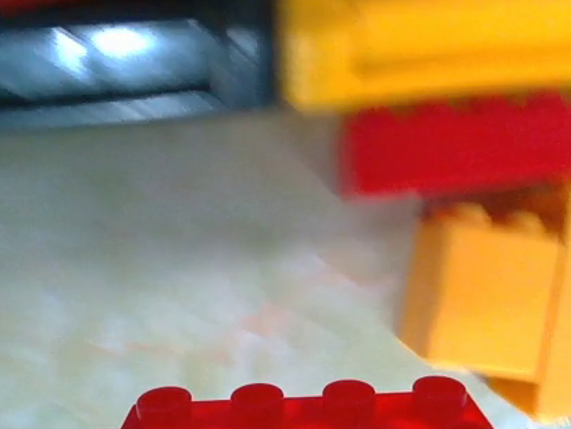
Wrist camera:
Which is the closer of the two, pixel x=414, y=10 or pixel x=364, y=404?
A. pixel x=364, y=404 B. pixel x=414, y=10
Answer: A. pixel x=364, y=404
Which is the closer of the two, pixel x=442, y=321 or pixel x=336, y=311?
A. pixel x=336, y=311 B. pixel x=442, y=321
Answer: B. pixel x=442, y=321
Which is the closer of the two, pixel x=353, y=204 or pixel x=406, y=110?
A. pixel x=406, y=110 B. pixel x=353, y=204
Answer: A. pixel x=406, y=110
